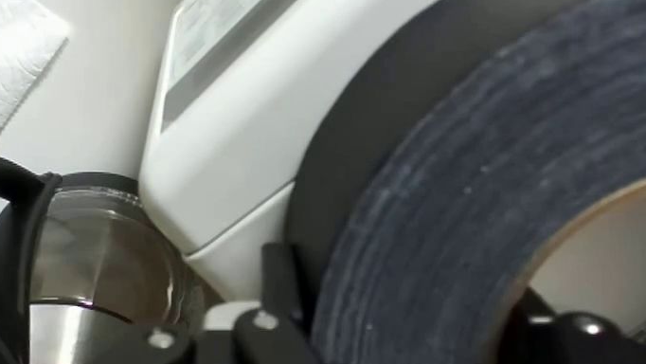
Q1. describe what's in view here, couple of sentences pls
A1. A large roll of dark tape fills the right side, very close to the camera, with black gripper parts along the bottom edge. Behind it is a white, box-like object with rounded corners and a grey panel, and at the lower left there's a glass container with a black handle and lid. A piece of white textured paper or cloth shows at the top left, on a pale surface.

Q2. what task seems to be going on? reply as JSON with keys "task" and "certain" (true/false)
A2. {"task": "picking up or moving a roll of tape", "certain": false}

Q3. So how far is the kettle near x=63, y=326 from the black tape near x=444, y=163? I need it in centimetres. Number only.
A3. 26

Q4. Is it the kettle near x=63, y=326 or the black tape near x=444, y=163 that's closer to the camera?
A4. black tape

Q5. How far is the point at x=151, y=180 from where the picture was taken? I need it in centimetres. Number only.
A5. 17

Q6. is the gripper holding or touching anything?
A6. It looks to be holding the roll of dark tape.

